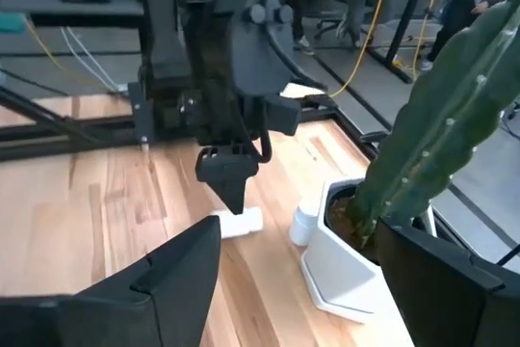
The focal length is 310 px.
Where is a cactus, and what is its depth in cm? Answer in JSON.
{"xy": [476, 80], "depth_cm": 21.2}
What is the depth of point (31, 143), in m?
0.522
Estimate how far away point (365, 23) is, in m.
3.444
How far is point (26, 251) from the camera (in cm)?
39.7
